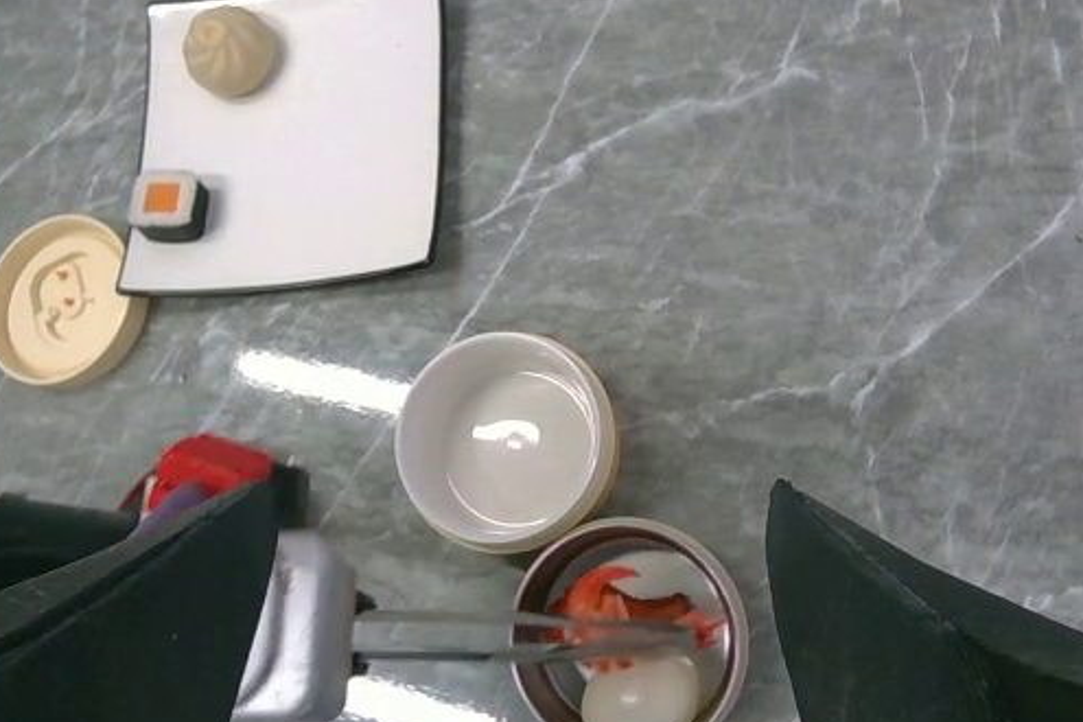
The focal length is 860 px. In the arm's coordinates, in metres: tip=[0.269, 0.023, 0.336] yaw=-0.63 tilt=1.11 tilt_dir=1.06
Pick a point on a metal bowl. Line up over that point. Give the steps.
Metal bowl: at (552, 688)
Going straight down, the gripper lands at: (679, 561)
Offset right in the image ≈ -0.067 m
Offset up in the image ≈ -0.064 m
Image right, in the arm's axes = (cos(yaw), sin(yaw)) = (cos(-0.63), sin(-0.63)) = (0.808, -0.589)
Image up, in the arm's axes = (-sin(yaw), cos(yaw)) = (0.589, 0.808)
Move = offset right × image right + offset up × image up = -0.067 × (0.808, -0.589) + (-0.064) × (0.589, 0.808) = (-0.092, -0.012) m
Target = tip + move = (0.269, 0.023) + (-0.092, -0.012) = (0.177, 0.011) m
Length of the move = √((-0.092)² + (-0.012)²) = 0.093 m
Lined up to begin with (within 0.02 m)? 0.093 ≥ 0.02, so no
